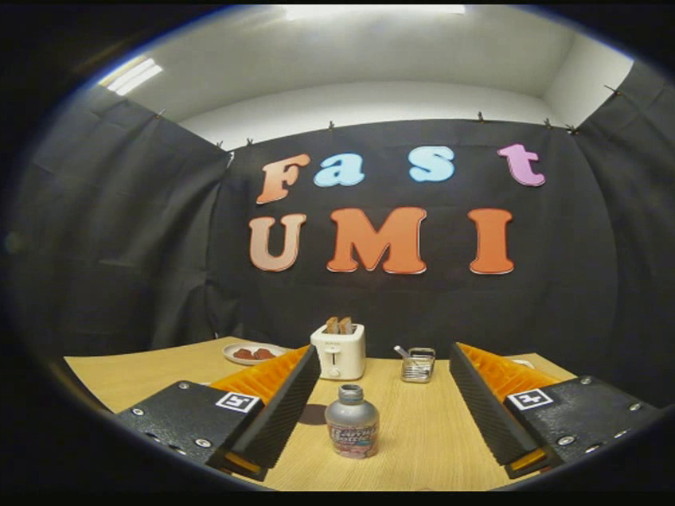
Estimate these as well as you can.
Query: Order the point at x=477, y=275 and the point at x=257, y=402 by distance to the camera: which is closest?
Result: the point at x=257, y=402
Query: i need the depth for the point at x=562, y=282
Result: roughly 0.663 metres
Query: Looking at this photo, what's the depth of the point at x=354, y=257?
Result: roughly 0.927 metres
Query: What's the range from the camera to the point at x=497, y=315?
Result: roughly 0.729 metres
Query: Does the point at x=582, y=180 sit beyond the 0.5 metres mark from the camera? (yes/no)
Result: yes
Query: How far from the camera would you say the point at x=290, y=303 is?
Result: roughly 0.984 metres
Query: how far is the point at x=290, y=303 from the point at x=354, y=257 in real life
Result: roughly 0.323 metres
